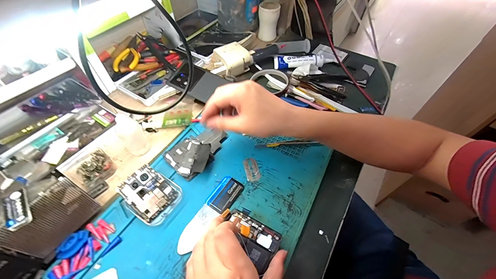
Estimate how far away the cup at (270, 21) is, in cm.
57.7
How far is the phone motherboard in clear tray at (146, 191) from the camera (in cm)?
30.6
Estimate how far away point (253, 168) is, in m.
0.35
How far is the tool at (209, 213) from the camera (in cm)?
30.6
